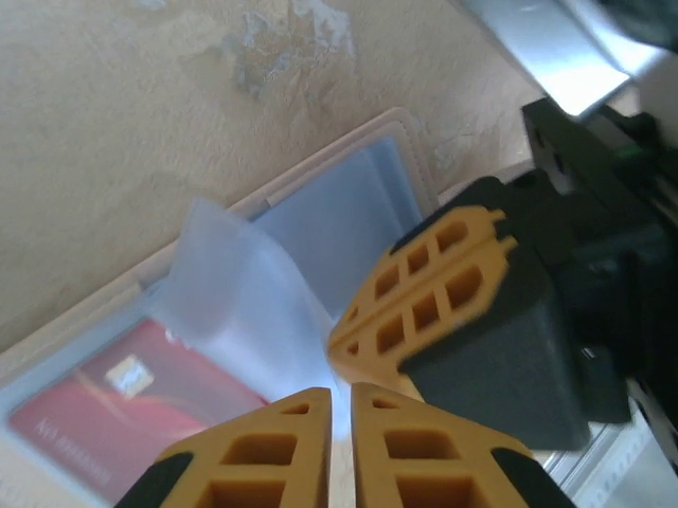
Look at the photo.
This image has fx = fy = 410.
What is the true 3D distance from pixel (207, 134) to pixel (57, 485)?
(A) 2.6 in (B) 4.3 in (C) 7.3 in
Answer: B
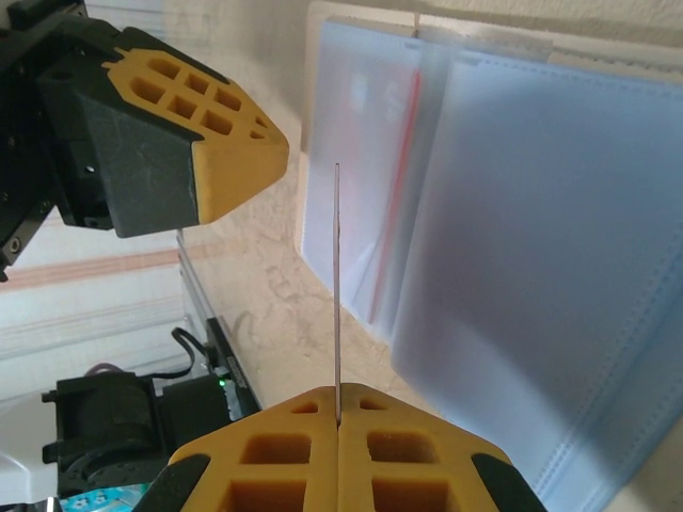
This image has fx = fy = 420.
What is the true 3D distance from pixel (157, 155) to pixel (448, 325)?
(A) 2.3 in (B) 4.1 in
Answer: B
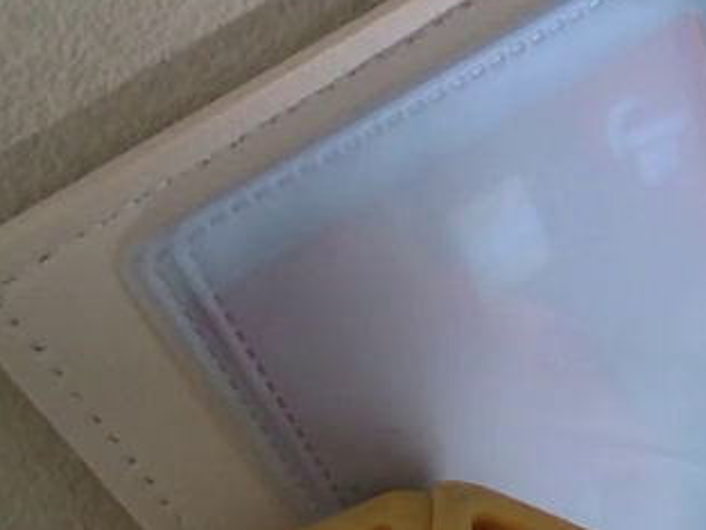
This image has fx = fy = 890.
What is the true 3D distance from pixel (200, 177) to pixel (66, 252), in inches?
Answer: 0.5 in
